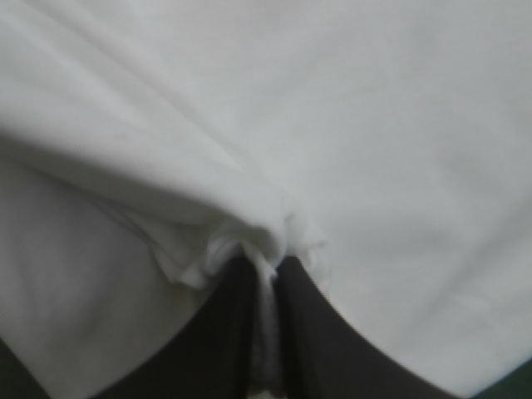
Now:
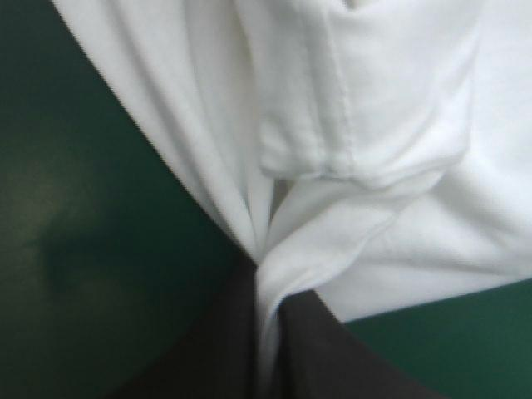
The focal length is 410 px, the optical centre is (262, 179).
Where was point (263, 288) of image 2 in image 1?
moved
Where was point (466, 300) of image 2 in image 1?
out of view
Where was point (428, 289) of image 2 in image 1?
out of view
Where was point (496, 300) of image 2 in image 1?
out of view
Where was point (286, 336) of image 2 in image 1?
on the gripper
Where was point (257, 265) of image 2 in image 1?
on the gripper
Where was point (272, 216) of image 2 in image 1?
out of view
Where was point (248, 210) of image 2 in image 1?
out of view
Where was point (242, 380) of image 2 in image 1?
on the gripper
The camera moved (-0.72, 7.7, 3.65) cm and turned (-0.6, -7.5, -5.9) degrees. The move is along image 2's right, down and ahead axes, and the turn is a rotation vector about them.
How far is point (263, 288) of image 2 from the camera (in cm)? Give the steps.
Match in image 1: it moved, so can't triangulate
Depth by eye: about 9.6 cm
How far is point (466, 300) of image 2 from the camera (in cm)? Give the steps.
Match in image 1: out of view, so can't triangulate
Depth by eye: about 13.1 cm
